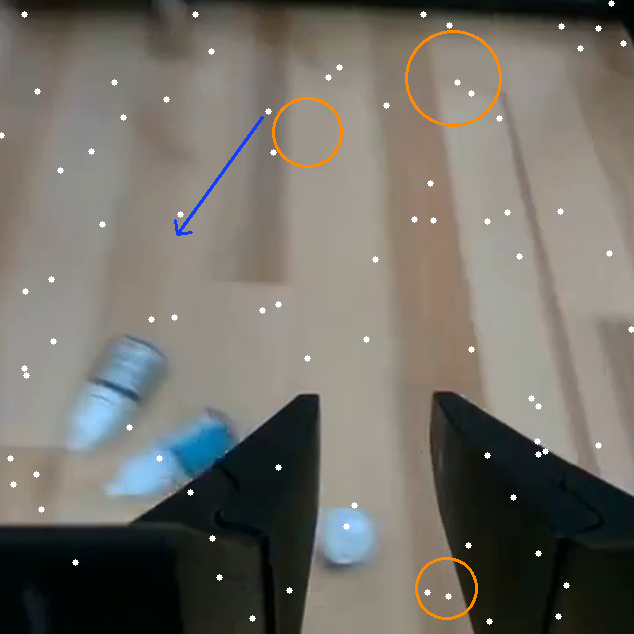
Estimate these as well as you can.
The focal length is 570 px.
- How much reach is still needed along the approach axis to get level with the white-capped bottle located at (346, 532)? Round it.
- 5 centimetres
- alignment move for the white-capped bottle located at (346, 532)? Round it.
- left: 0 centimetres, then down: 7 centimetres
